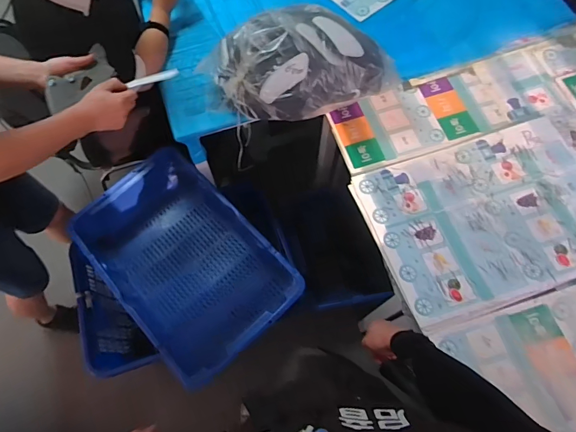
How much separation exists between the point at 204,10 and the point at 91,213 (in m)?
0.76

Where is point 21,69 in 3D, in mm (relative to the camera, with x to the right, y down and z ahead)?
(-634, -350, 899)

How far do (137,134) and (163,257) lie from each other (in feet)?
1.47

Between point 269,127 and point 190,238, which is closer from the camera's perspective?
point 190,238

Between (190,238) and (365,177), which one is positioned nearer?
(365,177)

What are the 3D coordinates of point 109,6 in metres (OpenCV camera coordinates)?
(-0.538, -0.631, 1.164)

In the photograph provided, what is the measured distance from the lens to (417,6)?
130.9 cm

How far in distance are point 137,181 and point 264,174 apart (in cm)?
55.8

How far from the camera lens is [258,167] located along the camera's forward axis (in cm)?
170.8

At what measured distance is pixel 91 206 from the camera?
50.11 inches

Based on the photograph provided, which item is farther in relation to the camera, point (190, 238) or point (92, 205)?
point (190, 238)

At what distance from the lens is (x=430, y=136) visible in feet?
3.64

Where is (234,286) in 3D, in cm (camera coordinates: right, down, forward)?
(-18.2, 23.4, 132.7)

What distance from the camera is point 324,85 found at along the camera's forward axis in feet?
3.20

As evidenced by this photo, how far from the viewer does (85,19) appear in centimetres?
107.4

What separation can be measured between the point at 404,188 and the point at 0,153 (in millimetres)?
898

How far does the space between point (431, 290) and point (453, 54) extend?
0.73 meters

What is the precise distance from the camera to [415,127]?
1123 mm

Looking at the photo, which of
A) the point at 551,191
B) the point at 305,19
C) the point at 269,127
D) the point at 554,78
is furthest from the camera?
the point at 269,127

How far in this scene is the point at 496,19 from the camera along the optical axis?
1.29 metres

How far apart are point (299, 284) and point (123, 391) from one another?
83.1cm

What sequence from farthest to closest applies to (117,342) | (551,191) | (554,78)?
(117,342), (554,78), (551,191)

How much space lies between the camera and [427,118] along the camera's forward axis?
1.14 metres
